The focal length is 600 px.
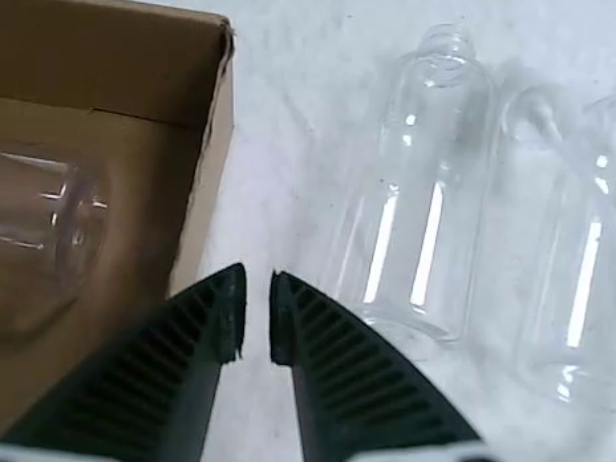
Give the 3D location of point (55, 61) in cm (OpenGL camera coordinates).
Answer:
(-8.4, 5.6, -19.3)

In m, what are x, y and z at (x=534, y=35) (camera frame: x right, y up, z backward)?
(0.093, 0.080, -0.246)

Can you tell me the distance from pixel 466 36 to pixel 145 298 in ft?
0.531

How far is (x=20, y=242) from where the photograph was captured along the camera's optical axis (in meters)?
0.187

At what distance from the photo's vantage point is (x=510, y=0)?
25.3 centimetres

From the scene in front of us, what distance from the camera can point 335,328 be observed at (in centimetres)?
11.2

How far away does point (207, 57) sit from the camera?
0.178m

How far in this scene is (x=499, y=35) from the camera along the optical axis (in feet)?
0.802

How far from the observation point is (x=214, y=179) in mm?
190

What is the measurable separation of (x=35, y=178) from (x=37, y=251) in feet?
0.081

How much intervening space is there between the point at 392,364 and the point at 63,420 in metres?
0.052

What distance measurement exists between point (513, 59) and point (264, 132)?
106mm

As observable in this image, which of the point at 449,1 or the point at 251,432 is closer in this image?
the point at 251,432

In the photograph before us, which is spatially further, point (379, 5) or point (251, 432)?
point (379, 5)

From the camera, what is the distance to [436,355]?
0.189 metres

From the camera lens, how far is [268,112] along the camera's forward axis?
0.717 ft

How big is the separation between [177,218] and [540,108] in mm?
143

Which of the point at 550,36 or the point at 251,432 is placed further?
the point at 550,36

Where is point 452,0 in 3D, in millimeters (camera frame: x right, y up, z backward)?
(61, 97, -250)

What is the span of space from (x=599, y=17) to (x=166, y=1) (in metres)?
0.181

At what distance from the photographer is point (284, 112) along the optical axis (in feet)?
0.719
